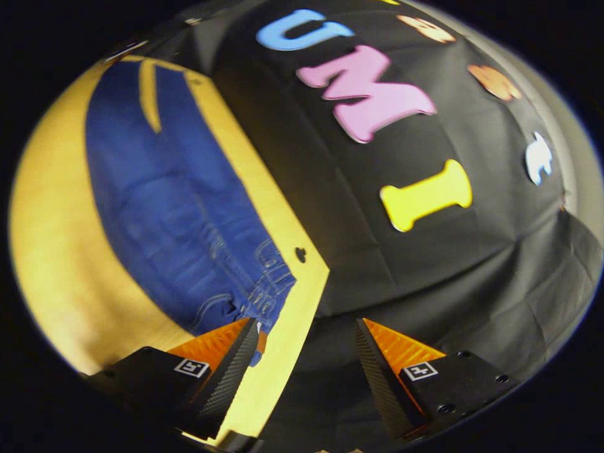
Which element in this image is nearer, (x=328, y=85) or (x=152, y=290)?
(x=152, y=290)

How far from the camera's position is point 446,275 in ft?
1.942

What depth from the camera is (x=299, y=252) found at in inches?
22.61

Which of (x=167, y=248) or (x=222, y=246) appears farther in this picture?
(x=222, y=246)

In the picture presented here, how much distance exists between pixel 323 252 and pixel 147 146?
602 millimetres

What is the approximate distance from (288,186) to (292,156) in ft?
0.352

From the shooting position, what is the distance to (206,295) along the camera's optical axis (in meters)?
0.234

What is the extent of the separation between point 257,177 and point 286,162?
105 mm

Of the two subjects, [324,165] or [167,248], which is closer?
[167,248]

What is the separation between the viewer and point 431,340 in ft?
1.603

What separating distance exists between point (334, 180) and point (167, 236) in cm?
46.6

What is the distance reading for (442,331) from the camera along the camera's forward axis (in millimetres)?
484

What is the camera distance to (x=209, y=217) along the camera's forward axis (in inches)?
12.14

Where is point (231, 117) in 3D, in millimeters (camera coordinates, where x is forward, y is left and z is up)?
(553, 236, 412)

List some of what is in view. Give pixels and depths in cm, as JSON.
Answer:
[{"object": "jeans", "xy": [167, 201], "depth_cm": 23.3}, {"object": "waist", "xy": [264, 283], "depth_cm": 35.6}]

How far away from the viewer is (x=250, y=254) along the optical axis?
1.207 ft

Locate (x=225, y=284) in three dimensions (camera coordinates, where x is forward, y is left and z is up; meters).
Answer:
(0.273, 0.114, -0.098)

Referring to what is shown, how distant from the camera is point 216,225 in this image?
12.43 inches
